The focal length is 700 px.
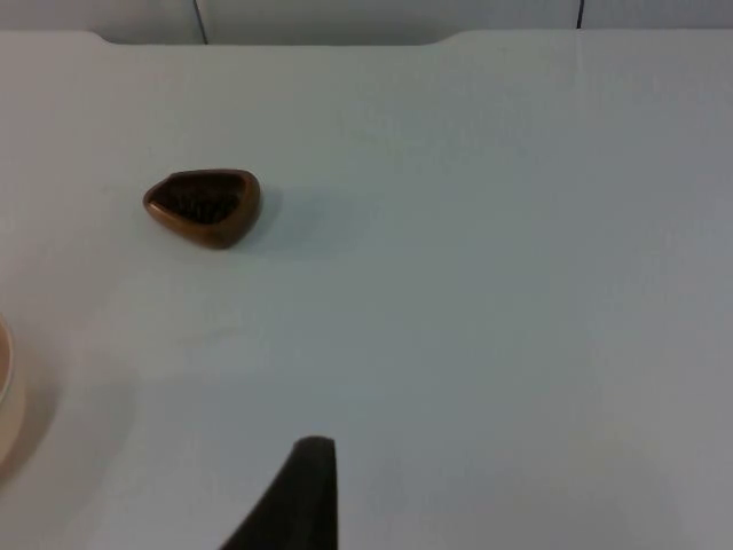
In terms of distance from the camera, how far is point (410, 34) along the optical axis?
73.3 centimetres

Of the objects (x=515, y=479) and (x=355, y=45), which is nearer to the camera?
(x=515, y=479)

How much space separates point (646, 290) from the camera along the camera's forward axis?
48.5cm

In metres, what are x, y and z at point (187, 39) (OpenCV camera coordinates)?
(-0.195, -0.280, 0.771)

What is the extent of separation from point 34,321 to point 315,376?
0.215 m

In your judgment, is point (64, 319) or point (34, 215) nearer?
point (64, 319)

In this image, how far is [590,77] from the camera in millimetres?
652

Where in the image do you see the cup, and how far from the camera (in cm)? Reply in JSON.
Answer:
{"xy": [204, 206], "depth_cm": 55.3}

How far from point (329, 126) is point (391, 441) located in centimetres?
32.5

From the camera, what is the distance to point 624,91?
0.634m

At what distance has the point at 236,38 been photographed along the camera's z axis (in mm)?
762

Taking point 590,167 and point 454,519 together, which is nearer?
point 454,519

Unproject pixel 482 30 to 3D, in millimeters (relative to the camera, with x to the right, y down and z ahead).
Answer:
(120, -270, 717)

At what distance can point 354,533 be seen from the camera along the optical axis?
392 mm

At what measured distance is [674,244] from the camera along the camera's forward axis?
1.675 feet

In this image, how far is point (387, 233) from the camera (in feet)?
1.777

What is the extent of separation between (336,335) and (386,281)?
0.059 m

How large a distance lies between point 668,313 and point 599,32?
0.356 meters
